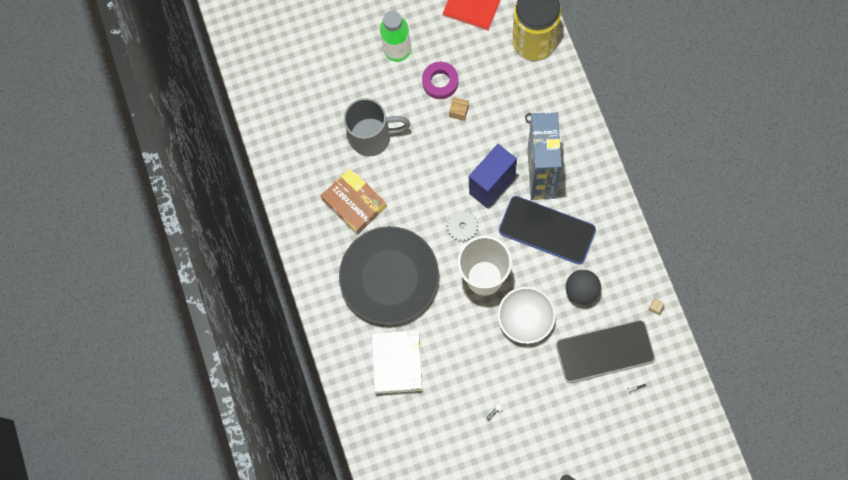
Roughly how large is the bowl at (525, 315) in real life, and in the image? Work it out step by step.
Physical size ≈ 8.9 cm
Edge pixels: (498, 315), (554, 315)
Apparent size = 554 - 498 = 56 px
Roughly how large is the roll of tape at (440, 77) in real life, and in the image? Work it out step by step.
Physical size ≈ 6.7 cm
Edge pixels: (440, 61), (440, 99)
Apparent size = 99 - 61 = 38 px
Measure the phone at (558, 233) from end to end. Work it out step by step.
Physical size ≈ 14.6 cm
Edge pixels: (505, 214), (589, 245)
Apparent size = √((589 - 505)² + (245 - 214)²) = 90 px
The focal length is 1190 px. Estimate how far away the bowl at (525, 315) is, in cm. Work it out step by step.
Depth = focal length × physical size / apparent size = 1190 × 8.9 / 56 = 189.1 cm
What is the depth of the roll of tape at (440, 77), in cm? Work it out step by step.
Depth = focal length × physical size / apparent size = 1190 × 6.7 / 38 = 209.8 cm
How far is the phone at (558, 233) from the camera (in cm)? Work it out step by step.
Depth = focal length × physical size / apparent size = 1190 × 14.6 / 90 = 193.0 cm
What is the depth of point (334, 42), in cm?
204.5
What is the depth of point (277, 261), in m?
2.644
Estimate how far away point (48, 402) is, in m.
2.590
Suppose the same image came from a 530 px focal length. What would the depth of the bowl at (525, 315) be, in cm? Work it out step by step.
Depth = focal length × physical size / apparent size = 530 × 8.9 / 56 = 84.2 cm
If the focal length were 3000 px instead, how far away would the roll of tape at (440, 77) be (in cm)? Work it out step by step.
Depth = focal length × physical size / apparent size = 3000 × 6.7 / 38 = 528.9 cm
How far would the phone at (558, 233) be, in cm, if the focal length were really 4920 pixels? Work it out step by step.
Depth = focal length × physical size / apparent size = 4920 × 14.6 / 90 = 798.1 cm
